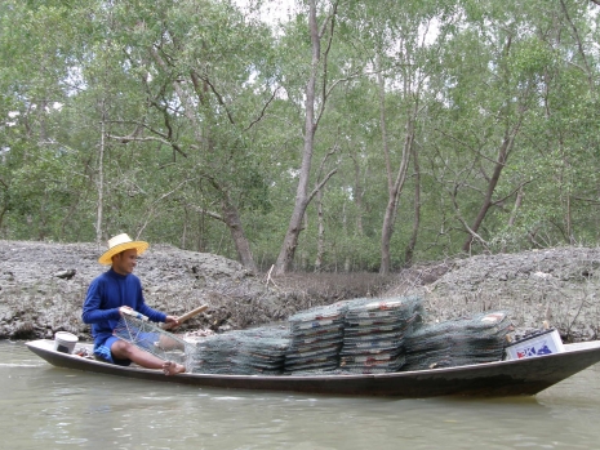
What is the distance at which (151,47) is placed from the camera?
16935 millimetres

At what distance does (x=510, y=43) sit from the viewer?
24.8 m

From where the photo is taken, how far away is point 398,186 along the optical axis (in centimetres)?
2432

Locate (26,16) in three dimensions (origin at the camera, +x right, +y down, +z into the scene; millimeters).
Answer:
(-8486, -6486, 20018)

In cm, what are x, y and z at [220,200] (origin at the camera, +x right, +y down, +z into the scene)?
(-232, -71, 1862)

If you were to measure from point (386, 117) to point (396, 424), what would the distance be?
80.1 feet

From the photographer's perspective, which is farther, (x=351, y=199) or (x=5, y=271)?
(x=351, y=199)

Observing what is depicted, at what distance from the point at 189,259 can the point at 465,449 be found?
466 inches

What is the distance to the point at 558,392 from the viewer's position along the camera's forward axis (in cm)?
570

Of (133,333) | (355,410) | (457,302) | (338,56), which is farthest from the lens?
(338,56)

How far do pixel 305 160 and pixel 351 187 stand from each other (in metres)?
21.9

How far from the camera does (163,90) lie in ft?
59.0

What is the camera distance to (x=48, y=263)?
12775 mm

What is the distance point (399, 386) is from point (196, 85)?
14.6m

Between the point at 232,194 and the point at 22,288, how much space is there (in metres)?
8.28

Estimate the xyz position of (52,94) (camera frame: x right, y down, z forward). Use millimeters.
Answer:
(-7649, -4025, 19915)

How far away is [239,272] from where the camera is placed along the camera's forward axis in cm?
1498

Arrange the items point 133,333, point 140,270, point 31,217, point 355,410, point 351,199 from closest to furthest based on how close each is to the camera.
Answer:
point 355,410, point 133,333, point 140,270, point 31,217, point 351,199

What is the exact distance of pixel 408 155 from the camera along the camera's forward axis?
24721 millimetres

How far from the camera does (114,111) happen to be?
17.7 meters

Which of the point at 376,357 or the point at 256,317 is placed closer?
the point at 376,357

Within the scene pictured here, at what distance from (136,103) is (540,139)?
467 inches

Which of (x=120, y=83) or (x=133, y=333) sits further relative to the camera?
(x=120, y=83)
